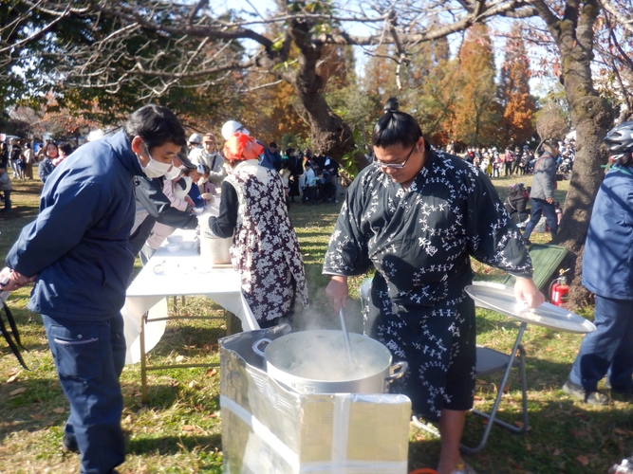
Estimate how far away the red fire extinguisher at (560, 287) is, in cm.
520.7
